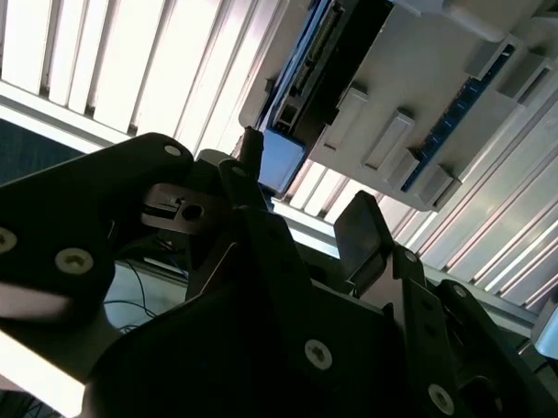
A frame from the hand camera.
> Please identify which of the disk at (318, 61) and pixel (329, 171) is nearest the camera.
The disk at (318, 61).
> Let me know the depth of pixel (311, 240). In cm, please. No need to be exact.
39 centimeters.
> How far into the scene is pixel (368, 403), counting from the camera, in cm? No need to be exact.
7 centimeters.
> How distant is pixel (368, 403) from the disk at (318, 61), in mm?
130 millimeters.
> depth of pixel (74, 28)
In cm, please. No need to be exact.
29 centimeters.
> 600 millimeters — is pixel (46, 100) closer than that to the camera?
Yes.
